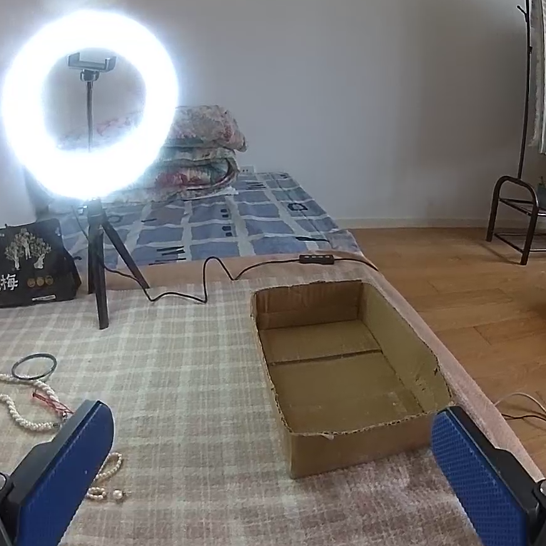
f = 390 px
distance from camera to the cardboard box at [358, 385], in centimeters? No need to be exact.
~43 cm
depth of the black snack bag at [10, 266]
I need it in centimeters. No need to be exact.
~59 cm
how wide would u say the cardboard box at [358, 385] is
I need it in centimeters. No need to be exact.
~18 cm
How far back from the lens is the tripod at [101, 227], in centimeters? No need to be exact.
~57 cm
